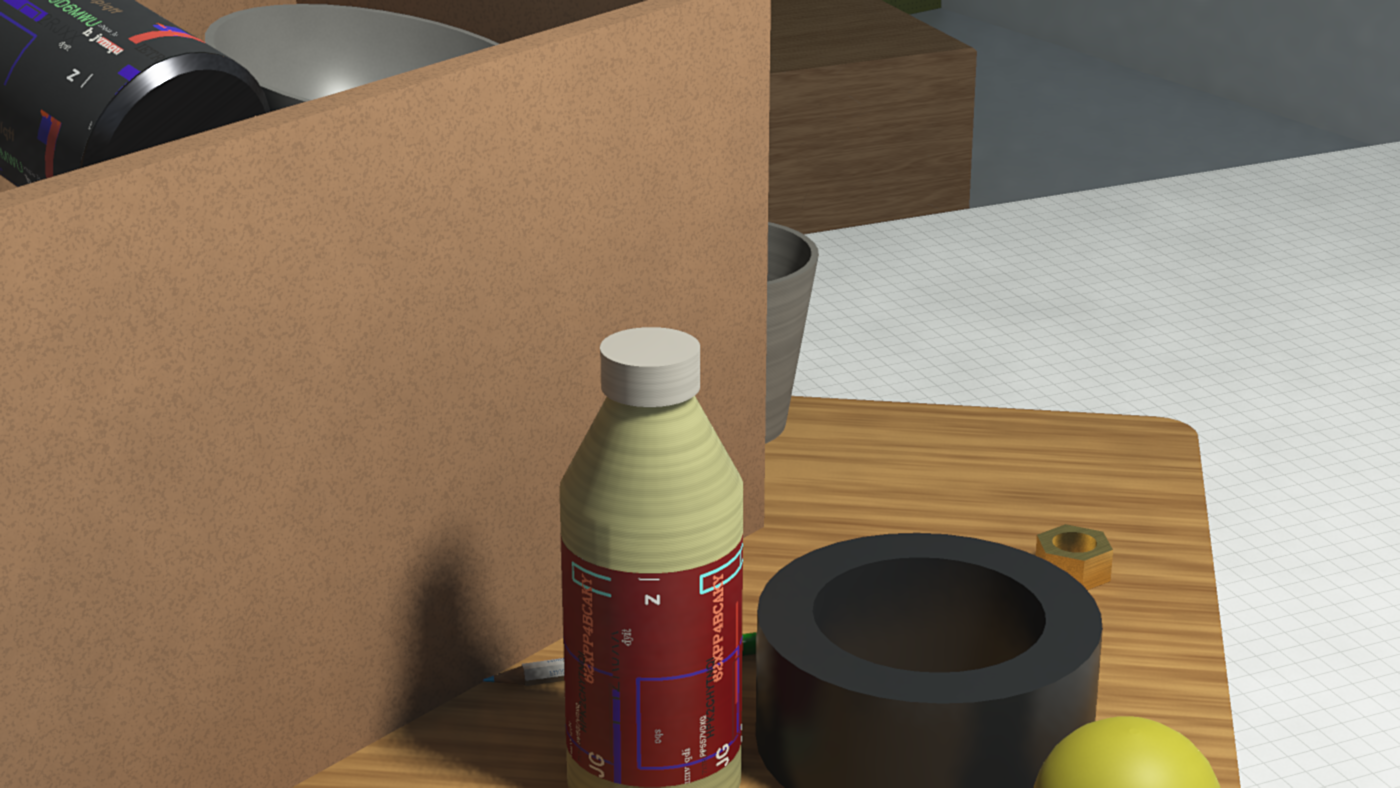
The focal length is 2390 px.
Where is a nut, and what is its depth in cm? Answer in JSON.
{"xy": [1078, 553], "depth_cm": 89.1}
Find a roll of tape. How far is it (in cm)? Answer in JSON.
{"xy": [921, 628], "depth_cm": 82.7}
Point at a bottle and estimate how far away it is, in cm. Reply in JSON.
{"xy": [652, 579], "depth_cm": 71.7}
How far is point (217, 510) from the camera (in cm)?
71.7
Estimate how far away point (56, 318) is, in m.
0.652
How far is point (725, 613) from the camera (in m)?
0.735
